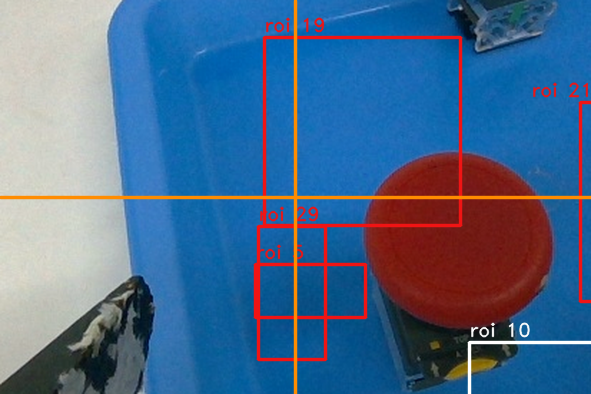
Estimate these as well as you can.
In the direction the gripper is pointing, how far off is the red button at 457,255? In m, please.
0.015 metres

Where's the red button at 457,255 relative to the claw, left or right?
right

